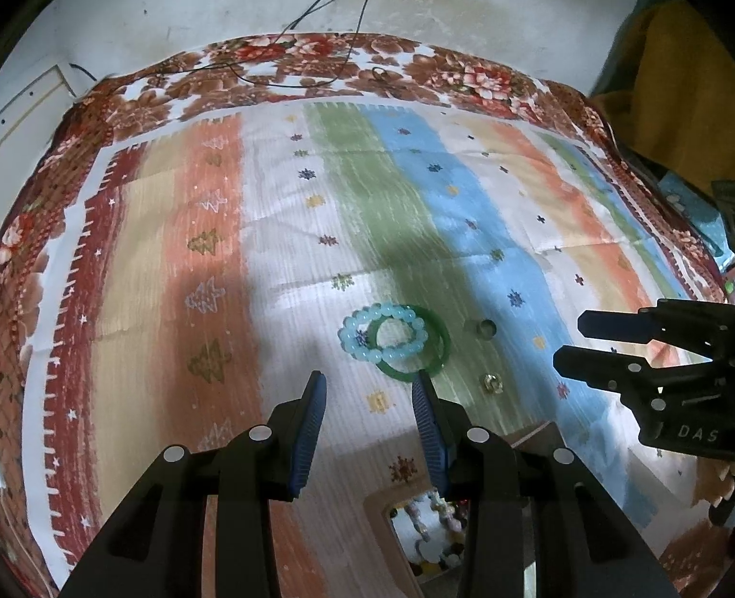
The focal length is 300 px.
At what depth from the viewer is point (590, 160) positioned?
0.670 m

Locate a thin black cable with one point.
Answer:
(306, 13)

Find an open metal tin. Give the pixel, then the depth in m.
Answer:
(378, 503), 0.184 m

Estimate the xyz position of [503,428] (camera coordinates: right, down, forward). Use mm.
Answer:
(126, 119, 232)

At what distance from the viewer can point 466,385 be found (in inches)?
9.76

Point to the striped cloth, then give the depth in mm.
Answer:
(210, 289), 254 mm

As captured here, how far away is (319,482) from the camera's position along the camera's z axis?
0.185 meters

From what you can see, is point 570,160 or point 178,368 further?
point 570,160

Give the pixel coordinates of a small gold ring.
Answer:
[492,383]

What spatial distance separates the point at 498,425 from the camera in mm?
233

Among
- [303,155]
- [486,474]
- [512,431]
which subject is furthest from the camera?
[303,155]

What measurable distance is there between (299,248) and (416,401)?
0.223 m

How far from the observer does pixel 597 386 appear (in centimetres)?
10.8

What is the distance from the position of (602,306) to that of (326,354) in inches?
15.48

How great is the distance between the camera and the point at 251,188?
32.9 centimetres

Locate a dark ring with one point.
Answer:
(485,328)

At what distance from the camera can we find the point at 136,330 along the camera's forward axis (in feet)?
0.718

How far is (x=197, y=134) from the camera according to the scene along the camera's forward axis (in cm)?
38.5

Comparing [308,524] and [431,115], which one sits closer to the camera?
[308,524]

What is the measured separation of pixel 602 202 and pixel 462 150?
0.403 meters

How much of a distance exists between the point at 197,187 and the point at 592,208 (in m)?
0.727

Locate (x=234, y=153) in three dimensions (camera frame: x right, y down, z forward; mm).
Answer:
(-194, -214, 363)

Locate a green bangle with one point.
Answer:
(401, 374)
